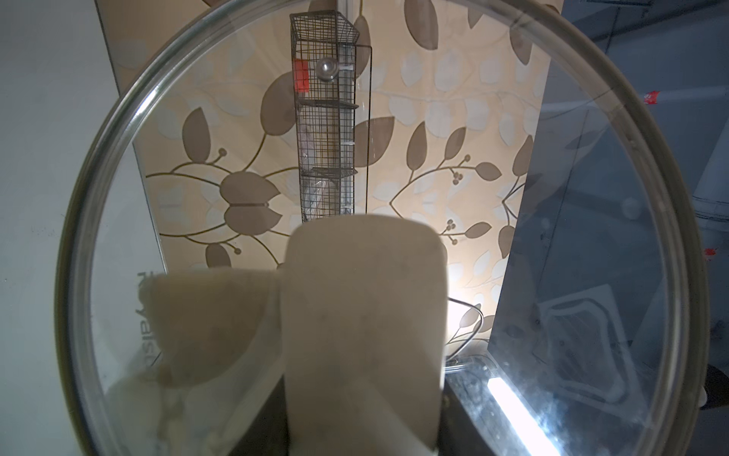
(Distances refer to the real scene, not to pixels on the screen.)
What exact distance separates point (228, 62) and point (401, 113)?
0.382m

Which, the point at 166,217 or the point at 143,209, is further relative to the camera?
the point at 166,217

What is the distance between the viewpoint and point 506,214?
0.734 m

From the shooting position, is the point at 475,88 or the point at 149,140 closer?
the point at 149,140

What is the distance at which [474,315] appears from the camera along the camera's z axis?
2.745 feet

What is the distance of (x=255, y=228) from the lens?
64.2 cm

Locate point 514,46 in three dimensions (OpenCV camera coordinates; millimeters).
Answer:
(352, -395, 593)

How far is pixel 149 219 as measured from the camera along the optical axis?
506 mm

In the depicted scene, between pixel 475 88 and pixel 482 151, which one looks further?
pixel 482 151

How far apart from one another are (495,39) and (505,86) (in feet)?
0.325

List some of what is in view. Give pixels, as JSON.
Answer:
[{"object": "glass", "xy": [592, 237]}, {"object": "handle", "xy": [362, 315]}]

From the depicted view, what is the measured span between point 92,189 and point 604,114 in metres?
0.231

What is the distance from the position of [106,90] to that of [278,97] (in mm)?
281

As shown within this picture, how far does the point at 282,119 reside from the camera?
576 mm

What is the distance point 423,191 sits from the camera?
2.184ft

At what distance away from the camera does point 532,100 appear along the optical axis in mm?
642

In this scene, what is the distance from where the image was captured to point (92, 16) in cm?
39.2

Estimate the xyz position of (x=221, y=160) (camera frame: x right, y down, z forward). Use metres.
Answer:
(-0.325, -0.141, 0.581)
